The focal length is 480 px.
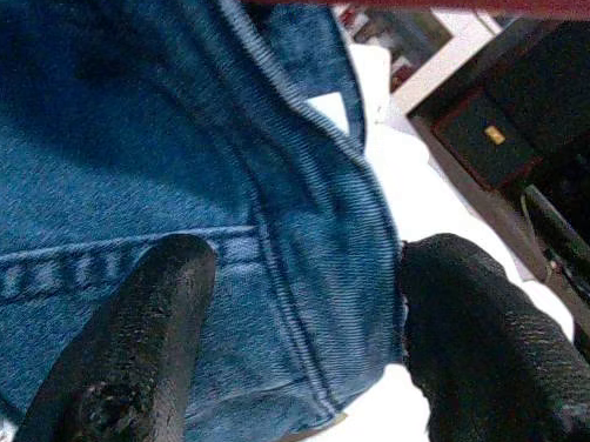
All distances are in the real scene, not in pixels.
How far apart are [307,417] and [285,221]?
0.058 metres

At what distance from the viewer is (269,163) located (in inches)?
4.40

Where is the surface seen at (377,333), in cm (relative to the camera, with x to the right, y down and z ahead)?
(1.9, 2.6, 11.2)

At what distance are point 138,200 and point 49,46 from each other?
0.157 feet

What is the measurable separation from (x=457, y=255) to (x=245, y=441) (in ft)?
0.311

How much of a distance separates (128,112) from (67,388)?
3.13 inches

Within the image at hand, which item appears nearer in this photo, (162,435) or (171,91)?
(162,435)

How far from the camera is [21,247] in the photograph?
4.18 inches

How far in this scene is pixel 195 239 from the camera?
0.102 meters

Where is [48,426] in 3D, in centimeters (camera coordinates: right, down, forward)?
(-3.1, 2.5, 5.7)

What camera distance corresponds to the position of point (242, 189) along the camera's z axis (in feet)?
0.385

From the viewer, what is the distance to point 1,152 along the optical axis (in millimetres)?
113

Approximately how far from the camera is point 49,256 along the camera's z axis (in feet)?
0.351

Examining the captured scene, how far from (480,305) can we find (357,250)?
3.6 cm

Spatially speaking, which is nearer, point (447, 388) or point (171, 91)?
point (447, 388)

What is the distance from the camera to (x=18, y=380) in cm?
11.4

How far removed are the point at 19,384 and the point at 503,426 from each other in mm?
109

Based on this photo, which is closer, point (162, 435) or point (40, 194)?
point (162, 435)

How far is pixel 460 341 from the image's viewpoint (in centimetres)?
7.9

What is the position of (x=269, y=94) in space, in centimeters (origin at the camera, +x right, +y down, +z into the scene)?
(-0.5, -2.6, 9.7)

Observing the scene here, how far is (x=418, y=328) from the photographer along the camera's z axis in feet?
0.314
